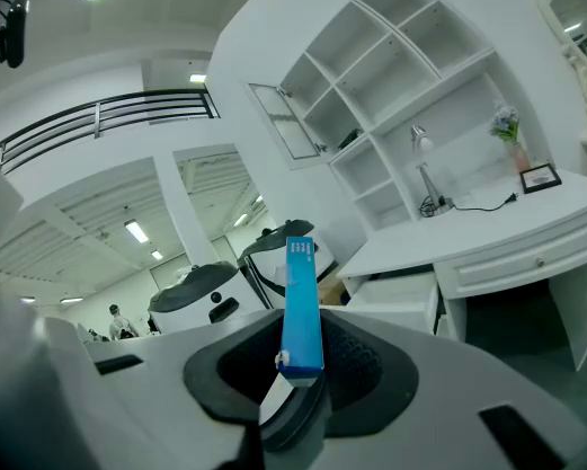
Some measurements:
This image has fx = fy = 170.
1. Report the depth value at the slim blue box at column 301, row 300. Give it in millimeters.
It's 103 mm away.
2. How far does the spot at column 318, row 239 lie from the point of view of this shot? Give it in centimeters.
Depth: 122.0 cm.
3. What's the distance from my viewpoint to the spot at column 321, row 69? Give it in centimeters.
Close to 67.6 cm.
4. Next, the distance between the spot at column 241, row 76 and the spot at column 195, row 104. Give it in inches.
Roughly 41.9 in.
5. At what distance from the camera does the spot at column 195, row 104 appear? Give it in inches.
I'd estimate 75.9 in.
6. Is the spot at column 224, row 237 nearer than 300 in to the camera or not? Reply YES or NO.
YES
